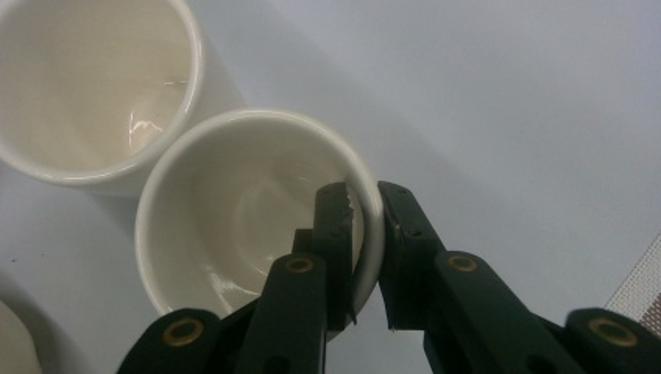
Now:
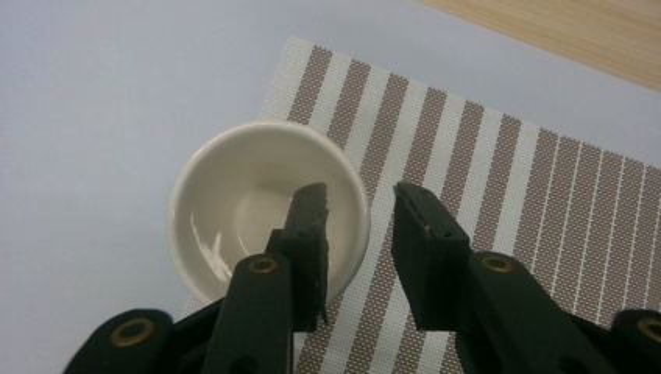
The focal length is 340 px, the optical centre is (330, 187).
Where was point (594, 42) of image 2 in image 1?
out of view
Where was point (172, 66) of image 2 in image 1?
[608, 108]
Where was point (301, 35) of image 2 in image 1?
out of view
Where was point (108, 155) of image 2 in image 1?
[520, 180]
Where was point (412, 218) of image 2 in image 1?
on the gripper
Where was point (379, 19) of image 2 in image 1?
out of view
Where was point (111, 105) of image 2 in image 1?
[536, 127]
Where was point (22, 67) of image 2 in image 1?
[459, 57]
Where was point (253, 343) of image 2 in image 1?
on the gripper
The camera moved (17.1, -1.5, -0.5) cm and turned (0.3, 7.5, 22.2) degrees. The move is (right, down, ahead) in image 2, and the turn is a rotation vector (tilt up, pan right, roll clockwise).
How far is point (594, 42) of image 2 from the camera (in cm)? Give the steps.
Same point in image 1: out of view, so can't triangulate
Depth by eye ≈ 22.6 cm
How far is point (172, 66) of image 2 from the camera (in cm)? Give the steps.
Same point in image 1: (608, 108)
Lens distortion: small
Corrected for the turn = (608, 108) rotated by (-0.3, -7.5, -22.2) degrees = (497, 34)
Disparity in x = 497 - 172 = 325 px
Pixels from centre = 497 - 330 = 167 px
Depth = (focal length · move right - pixels from centre · move ahead) / disparity = (340 · 17.1 - 167 · (-0.5)) / 325 = (5814 - (-83.5)) / 325 = 5897.5 / 325 = 18.1 cm
